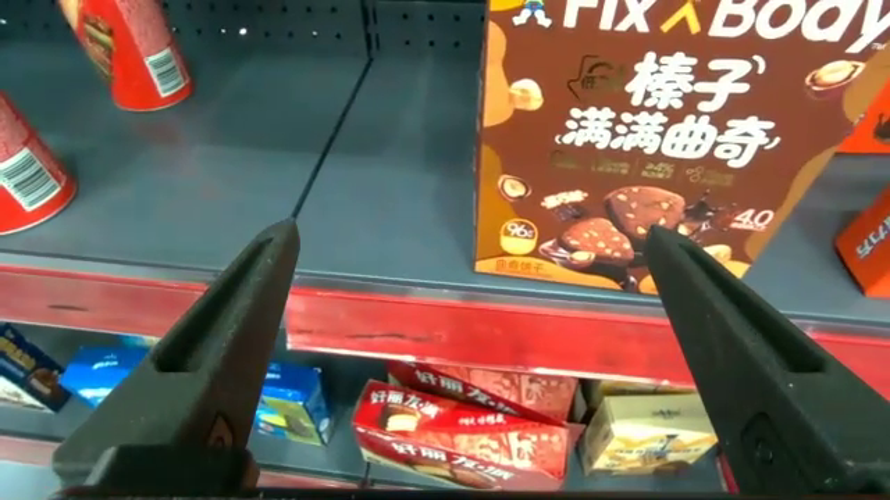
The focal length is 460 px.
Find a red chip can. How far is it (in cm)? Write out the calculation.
Location: (118, 27)
Opposite edges: (95, 64), (165, 24)
Size in the image = sqrt((165 - 95)**2 + (64 - 24)**2) = 81 px
Physical size ~ 6.6 cm
Distance from the camera = focal length * physical size / size in the image = 460 * 6.6 / 81 = 37.5 cm
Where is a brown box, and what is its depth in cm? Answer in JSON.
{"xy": [672, 106], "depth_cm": 16.9}
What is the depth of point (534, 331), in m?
0.253
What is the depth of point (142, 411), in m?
0.068
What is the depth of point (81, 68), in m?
0.452
